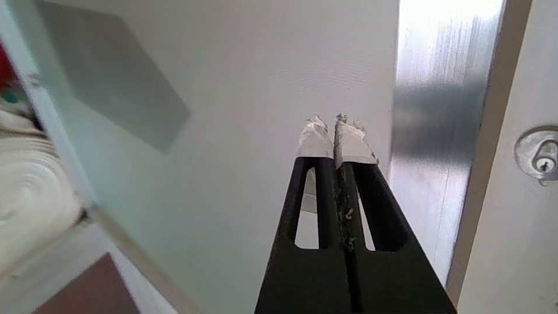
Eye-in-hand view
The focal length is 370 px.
### Compute the depth of the point at (107, 240) in camera coordinates. No need to be exact.
Approximately 28 inches.

### distance from camera to the point at (98, 237)? No need to be exact.
Approximately 27 inches.

### Depth difference? the point at (64, 237) vs. the point at (70, 118). No need to be exact.
Approximately 5 inches.

### How far into the scene is the point at (22, 304), counting from the camera? No need to be exact.
Approximately 23 inches.

### How far is the point at (7, 188) from where the picture was taken? No need to be exact.
Approximately 22 inches.

### How far into the scene is the point at (57, 116), counting from the camera? No need to be exact.
Approximately 21 inches.

### distance the point at (64, 237) and the point at (98, 237)
No need to be exact.
Approximately 2 inches.

